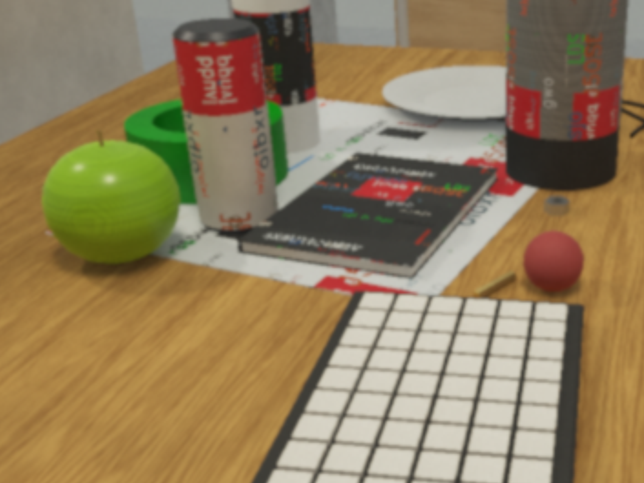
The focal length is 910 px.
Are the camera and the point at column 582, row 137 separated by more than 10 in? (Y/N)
Y.
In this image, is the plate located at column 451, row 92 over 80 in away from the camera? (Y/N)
N.
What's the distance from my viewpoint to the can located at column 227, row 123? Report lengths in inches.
~23.5 in.
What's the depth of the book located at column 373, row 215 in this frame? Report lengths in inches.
~24.5 in.
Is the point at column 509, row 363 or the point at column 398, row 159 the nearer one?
The point at column 509, row 363.
